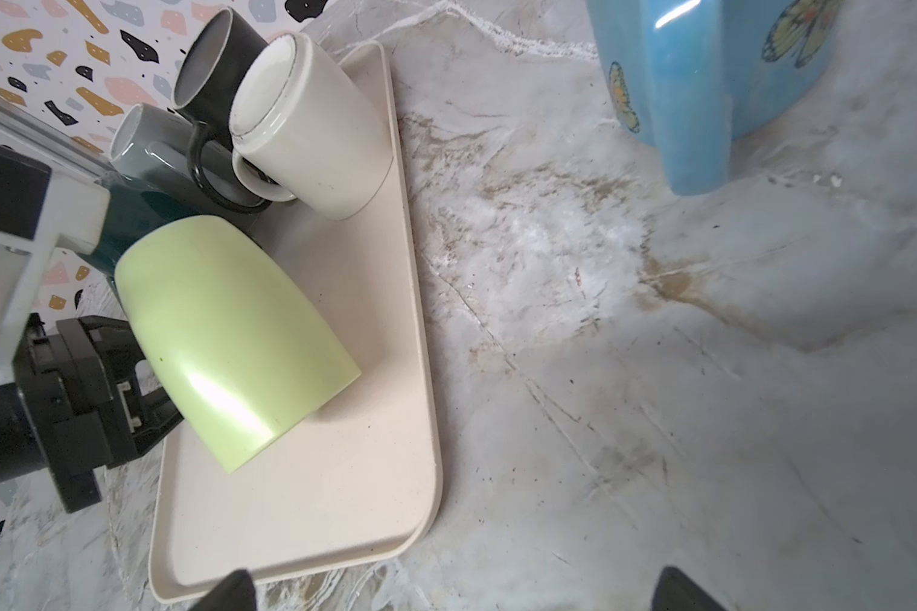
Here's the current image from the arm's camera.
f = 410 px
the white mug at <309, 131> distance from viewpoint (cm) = 25.0
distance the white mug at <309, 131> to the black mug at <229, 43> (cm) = 9.7
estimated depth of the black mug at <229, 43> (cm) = 27.5
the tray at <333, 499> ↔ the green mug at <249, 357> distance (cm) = 10.2
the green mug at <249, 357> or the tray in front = green mug
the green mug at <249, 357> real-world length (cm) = 11.2
